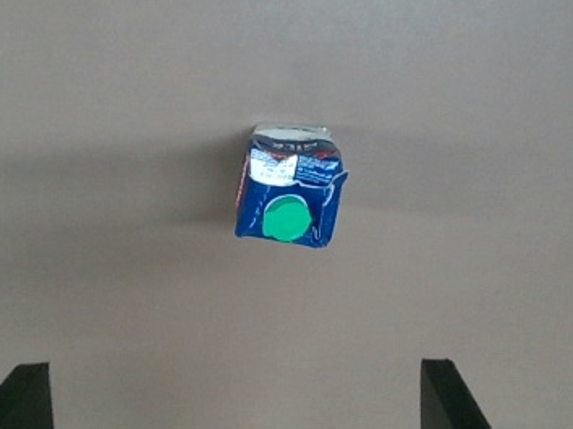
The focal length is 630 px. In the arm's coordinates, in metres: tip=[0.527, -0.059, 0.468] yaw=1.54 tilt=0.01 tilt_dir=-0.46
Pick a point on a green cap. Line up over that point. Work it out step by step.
Green cap: pixel (285, 214)
Going straight down, the gripper lands at: (259, 181)
Error right in the image ≈ 0.018 m
Error up in the image ≈ -0.023 m
Image right, in the arm's axes = (cos(yaw), sin(yaw)) = (cos(1.54), sin(1.54)) = (0.031, 1.000)
Image up, in the arm's axes = (-sin(yaw), cos(yaw)) = (-1.000, 0.031)
Move = error right × image right + error up × image up = 0.018 × (0.031, 1.000) + (-0.023) × (-1.000, 0.031) = (0.024, 0.017) m
Goal = tip + move = (0.527, -0.059) + (0.024, 0.017) = (0.551, -0.042) m
Distance to move = √(0.024² + 0.017²) = 0.029 m
Already lined up (within 0.02 m)? 0.029 ≥ 0.02, so no
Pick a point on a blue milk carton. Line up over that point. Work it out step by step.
Blue milk carton: pixel (293, 177)
Going straight down, the gripper lands at: (259, 181)
Error right in the image ≈ 0.023 m
Error up in the image ≈ 0.002 m
Image right, in the arm's axes = (cos(yaw), sin(yaw)) = (cos(1.54), sin(1.54)) = (0.031, 1.000)
Image up, in the arm's axes = (-sin(yaw), cos(yaw)) = (-1.000, 0.031)
Move = error right × image right + error up × image up = 0.023 × (0.031, 1.000) + 0.002 × (-1.000, 0.031) = (-0.001, 0.023) m
Goal = tip + move = (0.527, -0.059) + (-0.001, 0.023) = (0.526, -0.036) m
Distance to move = √((-0.001)² + 0.023²) = 0.023 m
Already lined up (within 0.02 m)? 0.023 ≥ 0.02, so no
